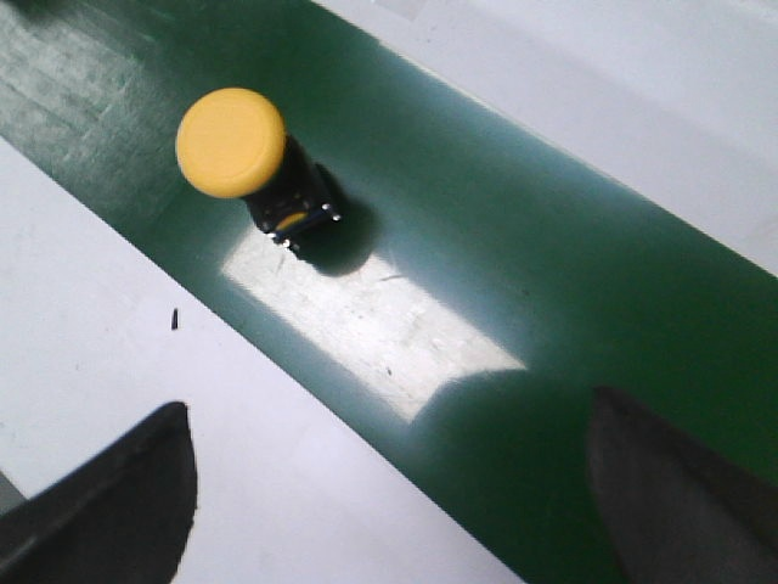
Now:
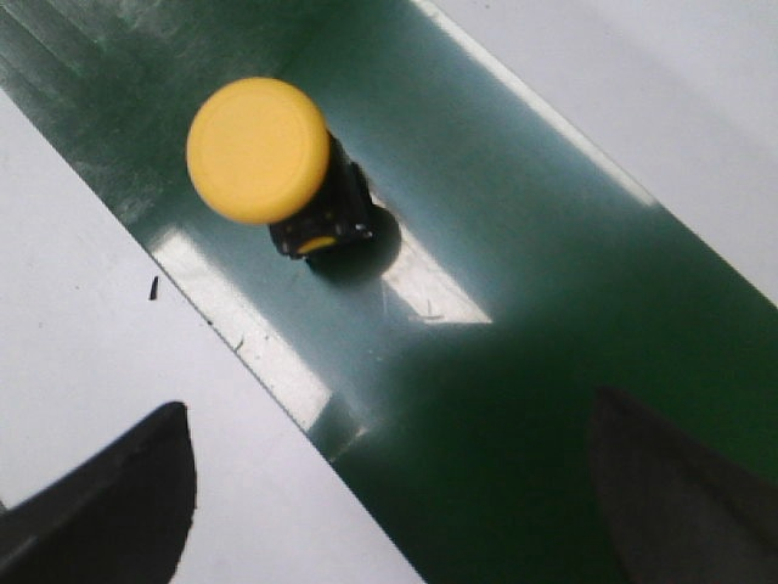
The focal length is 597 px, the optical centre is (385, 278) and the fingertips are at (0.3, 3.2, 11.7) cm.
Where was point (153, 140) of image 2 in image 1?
[151, 173]
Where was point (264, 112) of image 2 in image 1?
[233, 112]
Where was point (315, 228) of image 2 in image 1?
[287, 207]
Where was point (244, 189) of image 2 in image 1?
[222, 170]
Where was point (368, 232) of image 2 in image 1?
[336, 215]
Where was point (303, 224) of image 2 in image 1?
[278, 206]
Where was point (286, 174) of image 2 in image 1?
[252, 156]
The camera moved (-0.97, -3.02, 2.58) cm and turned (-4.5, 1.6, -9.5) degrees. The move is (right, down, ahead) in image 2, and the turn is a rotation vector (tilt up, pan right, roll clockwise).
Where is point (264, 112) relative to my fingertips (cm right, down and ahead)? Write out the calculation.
Match in image 1: (233, 112)
Lens distortion: small
Without the rotation = (233, 112) rotated by (4.5, -1.6, 9.5) degrees = (245, 34)
Parallax in y = 34 - 112 = -78 px
Pixels from centre = 34 - 278 = -244 px
Depth = (focal length * move down - pixels from centre * move ahead) / parallax = (597 * (-3.02) - (-244) * 2.58) / (-78) = (-1802.94 - (-629.52)) / (-78) = -1173.42 / (-78) = 15.0 cm
Right of the camera = (x - centre x) * depth / focal length = (264 - 385) * 15.0 / 597 = -3.0 cm
Down from the camera = (y - centre y) * depth / focal length = (112 - 278) * 15.0 / 597 = -4.2 cm
From the fingertips = (right, down, depth) - fingertips = (-3.0, -4.2, 15.0) - (0.3, 3.2, 11.7) = (-3.3, -7.4, 3.3) cm
Between the fingers? no
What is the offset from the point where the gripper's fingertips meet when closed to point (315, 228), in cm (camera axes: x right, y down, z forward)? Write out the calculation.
Match in image 1: (287, 207)
Lens distortion: small
Without the rotation = (287, 207) rotated by (4.5, -1.6, 9.5) degrees = (286, 142)
Parallax in y = 142 - 228 = -86 px
Pixels from centre = 142 - 278 = -136 px
Depth = (focal length * move down - pixels from centre * move ahead) / parallax = (597 * (-3.02) - (-136) * 2.58) / (-86) = (-1802.94 - (-350.88)) / (-86) = -1452.06 / (-86) = 16.9 cm
Right of the camera = (x - centre x) * depth / focal length = (315 - 385) * 16.9 / 597 = -2.0 cm
Down from the camera = (y - centre y) * depth / focal length = (228 - 278) * 16.9 / 597 = -1.4 cm
From the fingertips = (right, down, depth) - fingertips = (-2.0, -1.4, 16.9) - (0.3, 3.2, 11.7) = (-2.3, -4.6, 5.2) cm
Between the fingers? no
